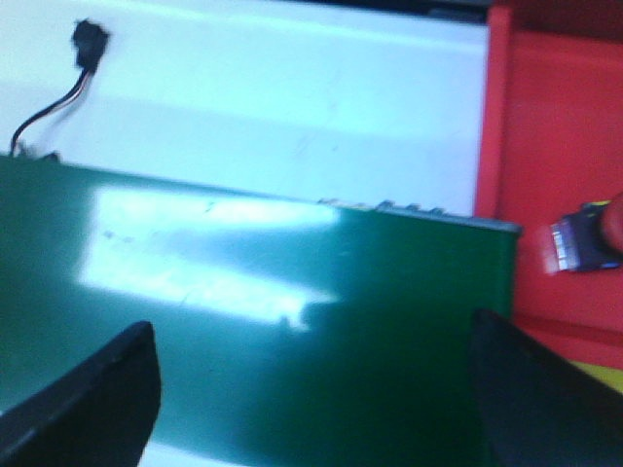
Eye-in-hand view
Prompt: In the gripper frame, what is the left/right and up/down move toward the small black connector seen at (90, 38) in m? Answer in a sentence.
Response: The end effector points straight at the small black connector seen at (90, 38) after shifting 0.169 meters left and 0.073 meters up.

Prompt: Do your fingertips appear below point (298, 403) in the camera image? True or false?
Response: False.

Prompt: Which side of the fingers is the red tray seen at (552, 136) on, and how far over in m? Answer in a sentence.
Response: The TCP must translate sideways to align with the red tray, by 0.167 meters right.

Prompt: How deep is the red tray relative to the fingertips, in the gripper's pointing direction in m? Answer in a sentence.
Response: In the gripper's forward direction, the gap from the tips to the red tray measures 0.244 meters.

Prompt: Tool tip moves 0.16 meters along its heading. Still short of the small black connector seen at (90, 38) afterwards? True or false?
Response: true

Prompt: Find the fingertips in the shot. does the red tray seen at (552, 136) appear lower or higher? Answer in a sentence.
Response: In the shot, the red tray seen at (552, 136) appears higher than the fingertips.

